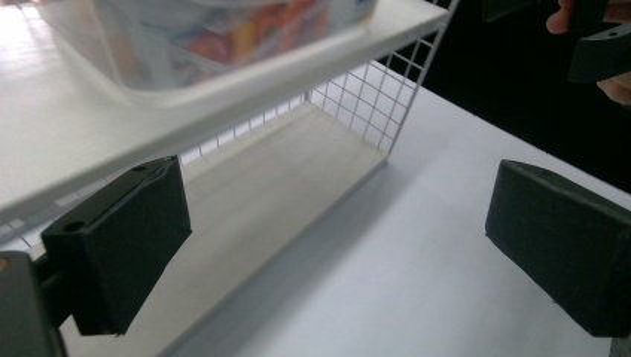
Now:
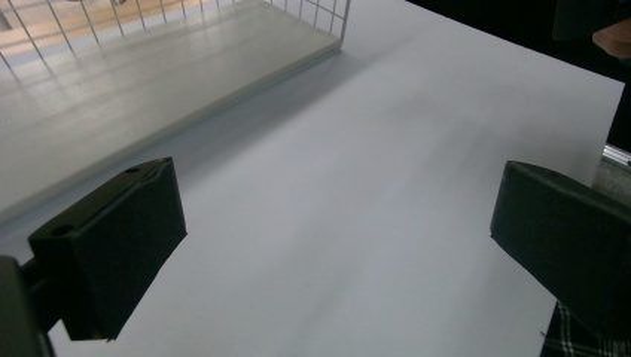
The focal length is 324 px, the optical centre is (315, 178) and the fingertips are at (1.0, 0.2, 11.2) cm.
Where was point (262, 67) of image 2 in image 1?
[326, 193]
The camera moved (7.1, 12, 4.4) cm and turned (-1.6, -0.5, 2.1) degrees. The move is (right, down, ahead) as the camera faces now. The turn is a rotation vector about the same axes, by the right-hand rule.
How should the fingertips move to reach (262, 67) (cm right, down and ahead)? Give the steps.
In image 1: (326, 193)
Lens distortion: small
Without the rotation = (326, 193) rotated by (1.6, 0.5, -2.1) degrees = (329, 183)
Parallax in y = 183 - 67 = 116 px
Pixels from centre = 183 - 178 = 5 px
Depth = (focal length · move down - pixels from centre · move ahead) / parallax = (324 · 12 - 5 · 4.4) / 116 = (3888 - 22) / 116 = 3866 / 116 = 33.3 cm
Right of the camera = (x - centre x) · depth / focal length = (262 - 315) · 33.3 / 324 = -5.4 cm
Down from the camera = (y - centre y) · depth / focal length = (67 - 178) · 33.3 / 324 = -11.4 cm
Offset = (right, down, depth) - fingertips = (-5.4, -11.4, 33.3) - (1.0, 0.2, 11.2) = (-6.4, -11.6, 22.1) cm
Is that point where the fingertips would close? no
